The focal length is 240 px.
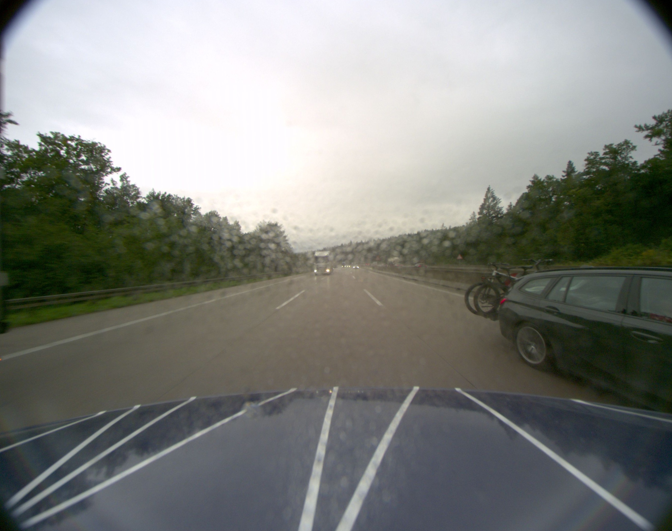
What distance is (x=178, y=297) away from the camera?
44.6 feet

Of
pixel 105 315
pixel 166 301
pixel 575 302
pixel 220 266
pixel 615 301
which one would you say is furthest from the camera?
pixel 220 266

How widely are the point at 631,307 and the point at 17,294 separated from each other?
7661mm

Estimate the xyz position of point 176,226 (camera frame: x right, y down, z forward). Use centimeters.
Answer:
(-1409, -345, 2100)

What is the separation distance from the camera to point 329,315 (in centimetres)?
800

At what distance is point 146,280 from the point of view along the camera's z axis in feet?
61.9

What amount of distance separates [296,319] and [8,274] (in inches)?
225

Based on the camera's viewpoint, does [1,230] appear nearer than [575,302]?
Yes

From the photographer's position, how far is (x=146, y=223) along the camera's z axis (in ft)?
73.8

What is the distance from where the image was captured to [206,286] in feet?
58.2

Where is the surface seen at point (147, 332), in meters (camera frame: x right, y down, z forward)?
(-5.12, 1.81, 6.43)

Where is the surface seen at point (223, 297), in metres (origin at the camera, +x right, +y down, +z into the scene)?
(-6.41, 1.82, 13.51)

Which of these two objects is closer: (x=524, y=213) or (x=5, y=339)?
(x=5, y=339)

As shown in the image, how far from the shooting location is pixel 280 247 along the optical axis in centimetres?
4602

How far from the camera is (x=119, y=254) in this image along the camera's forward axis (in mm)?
16267

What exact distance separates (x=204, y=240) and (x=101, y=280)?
14374 mm

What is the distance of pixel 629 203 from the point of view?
52.3 metres

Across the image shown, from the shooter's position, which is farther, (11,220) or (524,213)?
(524,213)

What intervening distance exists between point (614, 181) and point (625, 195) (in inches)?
157

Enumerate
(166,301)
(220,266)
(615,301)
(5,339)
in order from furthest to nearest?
(220,266)
(166,301)
(615,301)
(5,339)

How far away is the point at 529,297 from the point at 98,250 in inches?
804

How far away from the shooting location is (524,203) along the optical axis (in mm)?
77416

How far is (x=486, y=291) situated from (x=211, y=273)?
2651 centimetres
